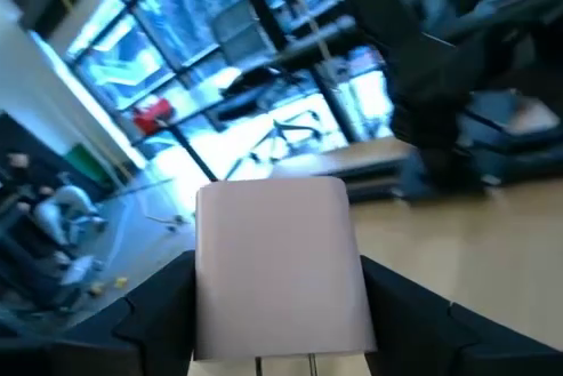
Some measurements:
The camera sees the pink block at <283, 270> at a depth of 4 in.
